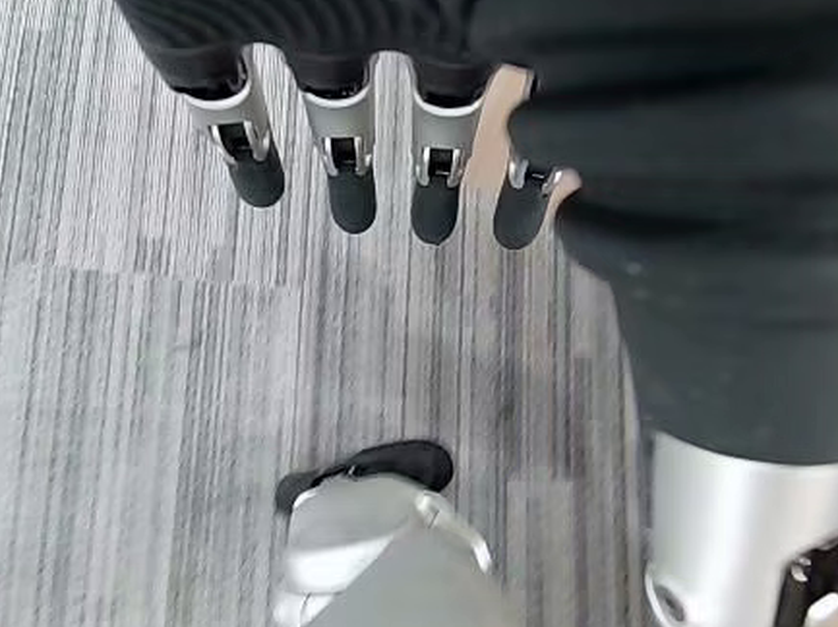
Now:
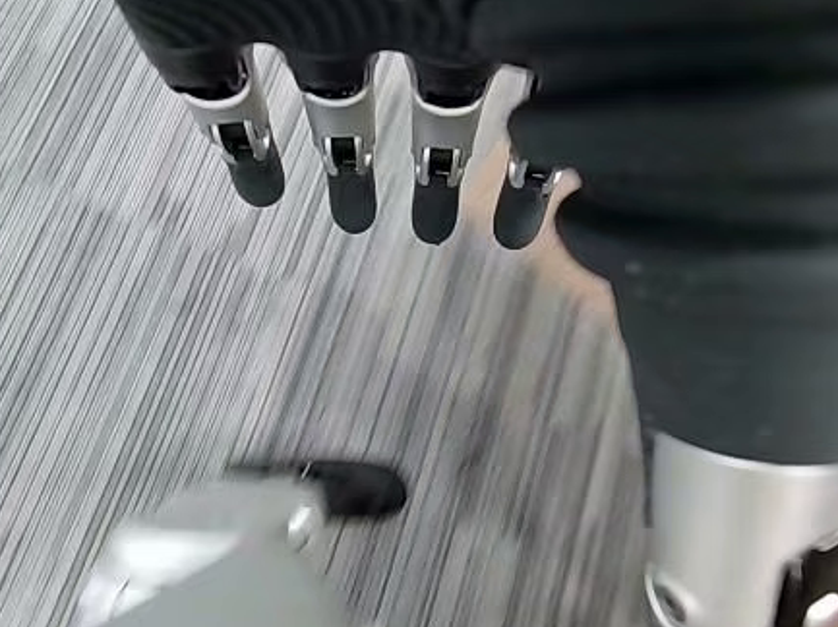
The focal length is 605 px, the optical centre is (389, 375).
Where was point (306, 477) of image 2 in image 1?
[354, 473]
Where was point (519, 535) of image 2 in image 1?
[569, 471]
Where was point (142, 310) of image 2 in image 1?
[156, 357]
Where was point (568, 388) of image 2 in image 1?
[582, 314]
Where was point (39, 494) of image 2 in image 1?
[116, 553]
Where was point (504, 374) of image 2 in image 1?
[516, 319]
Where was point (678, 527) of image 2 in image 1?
on the gripper
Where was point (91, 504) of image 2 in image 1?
[166, 548]
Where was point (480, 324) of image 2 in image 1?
[481, 276]
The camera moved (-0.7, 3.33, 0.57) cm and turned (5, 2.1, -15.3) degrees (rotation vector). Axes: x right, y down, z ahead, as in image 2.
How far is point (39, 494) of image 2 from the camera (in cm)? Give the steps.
Match in image 1: (116, 553)
Lens distortion: small
Without the rotation = (116, 553) rotated by (-5, -2.1, 15.3) degrees = (35, 529)
Parallax in y = 529 - 494 = 35 px
Pixels from centre = 529 - 375 = 154 px
Depth = (focal length × move down - pixels from centre × move ahead) / parallax = (605 × 3.33 - 154 × 0.57) / 35 = (2014.65 - 87.78) / 35 = 1926.87 / 35 = 55.1 cm
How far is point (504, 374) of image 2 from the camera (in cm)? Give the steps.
Match in image 1: (516, 319)
Lens distortion: small
Without the rotation = (516, 319) rotated by (-5, -2.1, 15.3) degrees = (496, 404)
Parallax in y = 404 - 374 = 30 px
Pixels from centre = 404 - 375 = 29 px
Depth = (focal length × move down - pixels from centre × move ahead) / parallax = (605 × 3.33 - 29 × 0.57) / 30 = (2014.65 - 16.53) / 30 = 1998.12 / 30 = 66.6 cm
